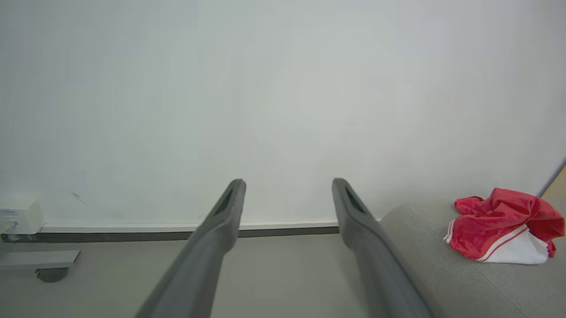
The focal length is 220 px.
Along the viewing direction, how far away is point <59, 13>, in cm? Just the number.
39.3
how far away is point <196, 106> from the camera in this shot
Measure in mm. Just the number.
549
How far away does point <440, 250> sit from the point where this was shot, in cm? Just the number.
48.8
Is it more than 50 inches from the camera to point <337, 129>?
nope
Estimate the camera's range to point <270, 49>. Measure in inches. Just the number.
20.8
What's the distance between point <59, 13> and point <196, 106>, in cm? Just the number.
31.6
